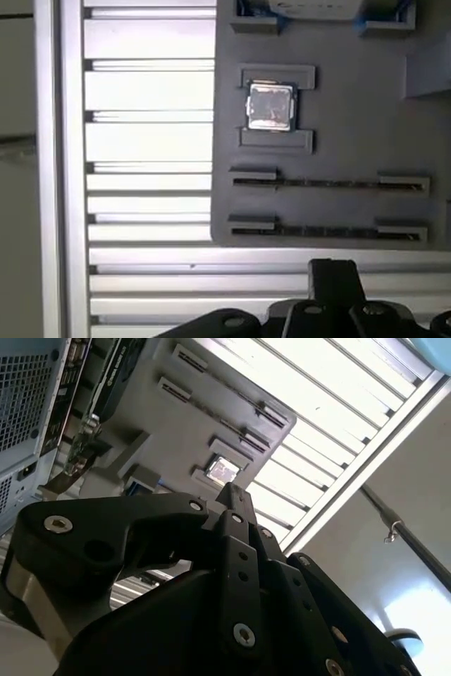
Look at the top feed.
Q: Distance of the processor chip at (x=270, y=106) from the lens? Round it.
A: Approximately 35 cm
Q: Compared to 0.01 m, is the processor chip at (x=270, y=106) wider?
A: Yes
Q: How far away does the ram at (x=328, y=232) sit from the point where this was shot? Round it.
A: Approximately 37 cm
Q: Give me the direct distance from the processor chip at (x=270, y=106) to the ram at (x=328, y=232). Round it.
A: Approximately 10 cm
